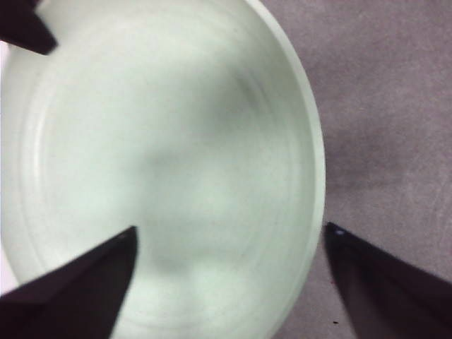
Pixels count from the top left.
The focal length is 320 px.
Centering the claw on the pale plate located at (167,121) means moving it 3.8 cm left and 3.2 cm up.
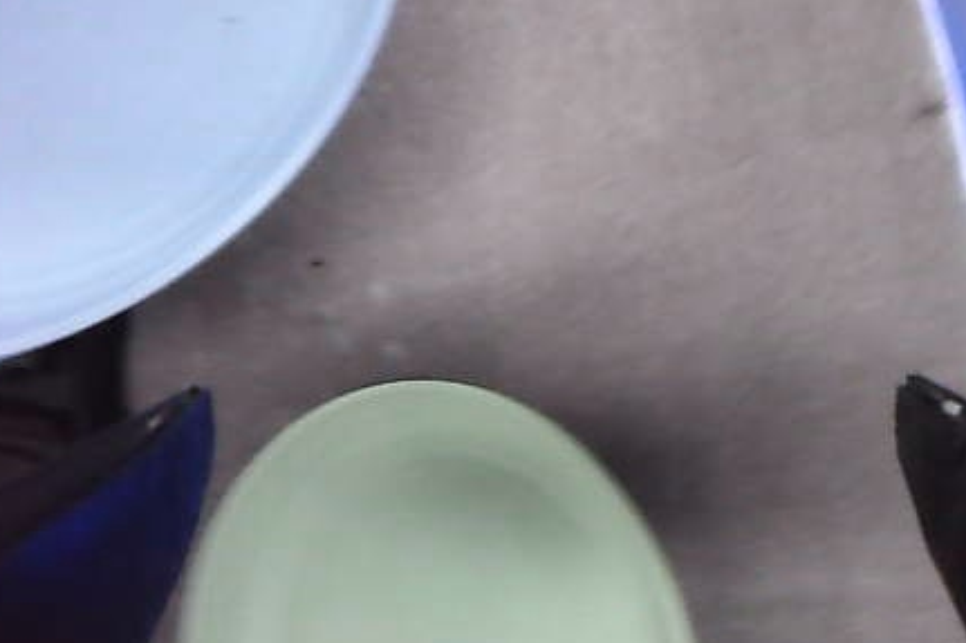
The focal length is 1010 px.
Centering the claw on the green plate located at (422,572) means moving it 4.9 cm left and 18.3 cm down.
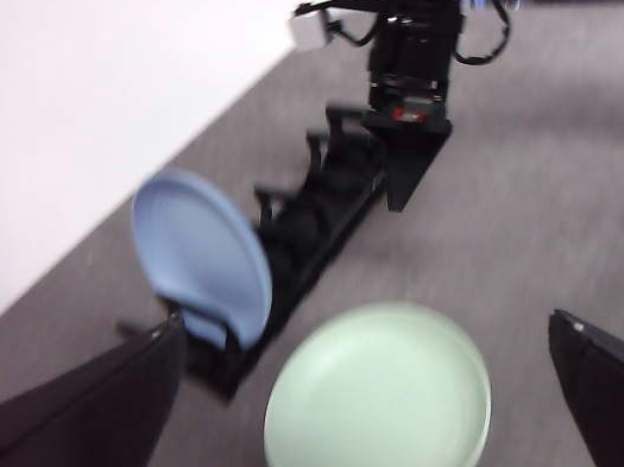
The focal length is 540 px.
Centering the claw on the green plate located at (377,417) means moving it 0.7 cm right and 26.1 cm down.
